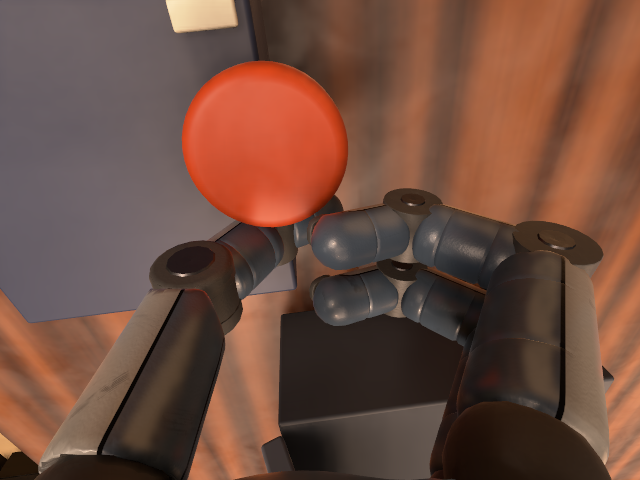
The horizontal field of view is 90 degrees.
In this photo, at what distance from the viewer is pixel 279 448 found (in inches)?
6.25

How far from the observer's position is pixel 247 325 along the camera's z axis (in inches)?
9.28

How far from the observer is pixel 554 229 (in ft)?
0.25

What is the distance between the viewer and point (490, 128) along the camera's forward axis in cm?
17.4

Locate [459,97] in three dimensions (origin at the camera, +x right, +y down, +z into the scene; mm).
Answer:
(71, -73, 164)

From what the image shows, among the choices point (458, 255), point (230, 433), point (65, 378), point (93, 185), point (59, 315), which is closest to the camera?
point (458, 255)

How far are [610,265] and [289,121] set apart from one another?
0.28m

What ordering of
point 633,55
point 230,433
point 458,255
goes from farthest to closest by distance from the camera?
point 230,433 > point 633,55 > point 458,255

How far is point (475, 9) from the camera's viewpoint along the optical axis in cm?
14.5

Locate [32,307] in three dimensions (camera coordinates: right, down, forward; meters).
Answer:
(-0.122, 0.029, 0.136)

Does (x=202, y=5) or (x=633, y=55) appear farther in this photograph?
(x=633, y=55)

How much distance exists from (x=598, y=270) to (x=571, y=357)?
255 millimetres

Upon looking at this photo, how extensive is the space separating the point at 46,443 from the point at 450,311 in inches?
15.19

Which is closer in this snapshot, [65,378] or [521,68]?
[521,68]

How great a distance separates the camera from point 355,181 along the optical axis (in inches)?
7.22

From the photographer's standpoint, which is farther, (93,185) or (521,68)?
(521,68)

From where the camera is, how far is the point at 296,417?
0.548ft

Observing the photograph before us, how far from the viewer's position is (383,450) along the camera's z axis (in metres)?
0.19

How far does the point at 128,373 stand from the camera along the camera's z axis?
5.5 cm

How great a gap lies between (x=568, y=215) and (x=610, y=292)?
9.7 cm

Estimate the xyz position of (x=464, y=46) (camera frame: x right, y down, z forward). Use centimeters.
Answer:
(6.8, -9.2, 15.2)

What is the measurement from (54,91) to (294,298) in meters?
0.17

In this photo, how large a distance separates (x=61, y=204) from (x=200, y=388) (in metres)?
0.10
